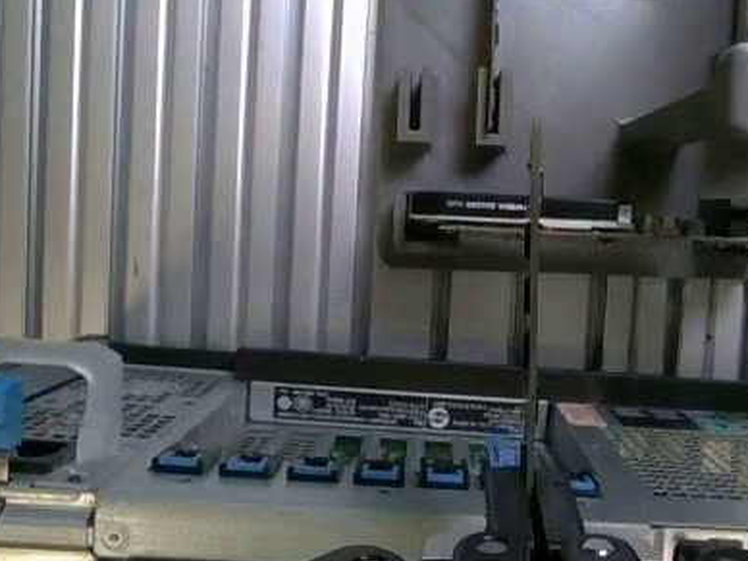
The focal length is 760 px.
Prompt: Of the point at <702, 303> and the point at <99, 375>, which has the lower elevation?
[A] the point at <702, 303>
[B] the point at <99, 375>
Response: [A]

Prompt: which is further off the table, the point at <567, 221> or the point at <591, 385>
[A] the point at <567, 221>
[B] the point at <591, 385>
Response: [A]

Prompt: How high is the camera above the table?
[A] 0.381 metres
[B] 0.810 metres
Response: [A]

